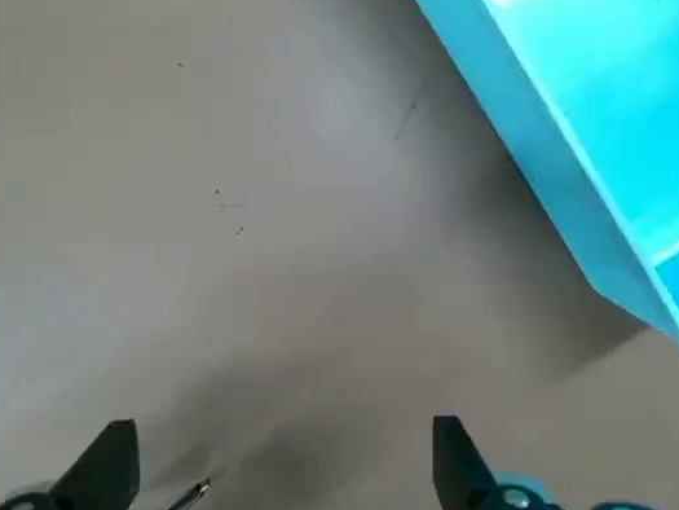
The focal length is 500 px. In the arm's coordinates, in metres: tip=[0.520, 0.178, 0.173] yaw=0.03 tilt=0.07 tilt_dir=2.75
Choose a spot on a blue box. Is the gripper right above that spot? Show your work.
Blue box: at (587, 42)
Going straight down, the gripper lands at: (320, 309)
Error right in the image ~ 0.158 m
Error up in the image ~ 0.159 m
Image right, in the arm's axes = (cos(yaw), sin(yaw)) = (cos(0.03), sin(0.03)) = (1.000, 0.030)
Image up, in the arm's axes = (-sin(yaw), cos(yaw)) = (-0.030, 1.000)
Move = error right * image right + error up * image up = 0.158 * (1.000, 0.030) + 0.159 * (-0.030, 1.000) = (0.153, 0.164) m
New position = tip + move = (0.520, 0.178) + (0.153, 0.164) = (0.673, 0.342) m
Distance to move = sqrt(0.153**2 + 0.164**2) = 0.224 m
Lined up (within 0.02 m)? 0.224 >= 0.02, so no
